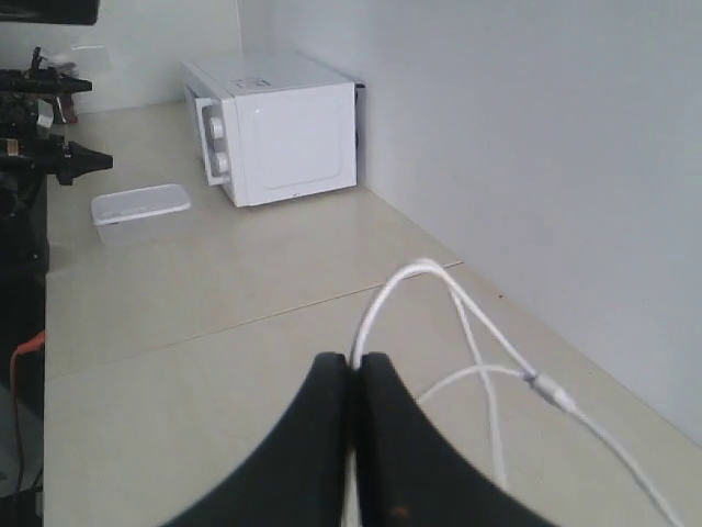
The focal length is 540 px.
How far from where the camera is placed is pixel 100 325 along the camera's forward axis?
2.805 ft

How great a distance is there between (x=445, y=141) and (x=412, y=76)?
0.14 metres

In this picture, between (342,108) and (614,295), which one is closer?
(614,295)

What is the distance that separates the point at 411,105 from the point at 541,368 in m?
0.53

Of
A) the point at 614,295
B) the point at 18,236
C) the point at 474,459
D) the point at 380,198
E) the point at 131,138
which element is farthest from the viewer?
the point at 131,138

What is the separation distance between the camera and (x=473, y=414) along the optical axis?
2.238 feet

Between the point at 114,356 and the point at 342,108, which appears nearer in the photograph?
the point at 114,356

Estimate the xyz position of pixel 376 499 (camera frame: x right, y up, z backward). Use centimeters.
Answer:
(0.4, -3.3, -7.0)

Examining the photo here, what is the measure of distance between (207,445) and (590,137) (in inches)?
23.58

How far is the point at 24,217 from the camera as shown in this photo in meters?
0.97

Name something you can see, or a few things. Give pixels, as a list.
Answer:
- cable (422, 265)

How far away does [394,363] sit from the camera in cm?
76.1

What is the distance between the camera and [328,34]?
1.28 metres

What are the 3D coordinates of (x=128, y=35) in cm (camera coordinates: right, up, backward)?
(-74.2, 69.4, -183.7)

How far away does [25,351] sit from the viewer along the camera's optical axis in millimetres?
902

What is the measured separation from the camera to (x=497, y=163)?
2.772 feet

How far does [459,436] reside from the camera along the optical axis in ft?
2.14

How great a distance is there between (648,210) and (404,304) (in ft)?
1.26
